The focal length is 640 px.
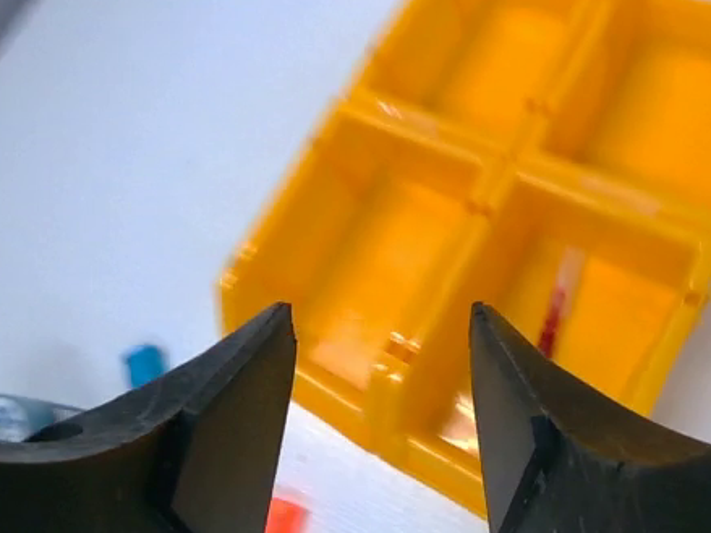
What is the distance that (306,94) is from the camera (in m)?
0.523

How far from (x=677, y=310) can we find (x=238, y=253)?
245mm

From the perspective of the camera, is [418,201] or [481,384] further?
[418,201]

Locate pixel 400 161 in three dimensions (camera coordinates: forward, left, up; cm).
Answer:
(42.1, -3.1, 7.0)

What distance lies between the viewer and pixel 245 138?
0.529 meters

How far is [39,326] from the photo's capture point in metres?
0.530

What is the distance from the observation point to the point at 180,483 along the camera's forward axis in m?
0.078

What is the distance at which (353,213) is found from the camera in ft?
1.463

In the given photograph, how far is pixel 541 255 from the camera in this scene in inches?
15.77

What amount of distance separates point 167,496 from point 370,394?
27.9 centimetres

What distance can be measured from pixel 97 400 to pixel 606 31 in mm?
436

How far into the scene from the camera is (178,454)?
78 millimetres

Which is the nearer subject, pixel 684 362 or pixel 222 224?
pixel 684 362

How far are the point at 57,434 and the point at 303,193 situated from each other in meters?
0.324

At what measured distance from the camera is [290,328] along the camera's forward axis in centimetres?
14.3

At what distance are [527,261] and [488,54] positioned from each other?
0.175 m

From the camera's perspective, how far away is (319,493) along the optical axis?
406 mm

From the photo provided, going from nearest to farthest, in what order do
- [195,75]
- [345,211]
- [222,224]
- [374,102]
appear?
[374,102]
[345,211]
[222,224]
[195,75]

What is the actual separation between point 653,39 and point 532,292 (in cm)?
19.6

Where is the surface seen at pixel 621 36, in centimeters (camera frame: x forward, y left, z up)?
(40.1, -17.6, 15.2)

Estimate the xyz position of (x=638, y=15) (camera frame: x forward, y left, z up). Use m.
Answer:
(0.405, -0.190, 0.169)

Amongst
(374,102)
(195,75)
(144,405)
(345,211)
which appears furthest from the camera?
(195,75)

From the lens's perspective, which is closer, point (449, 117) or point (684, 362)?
point (684, 362)
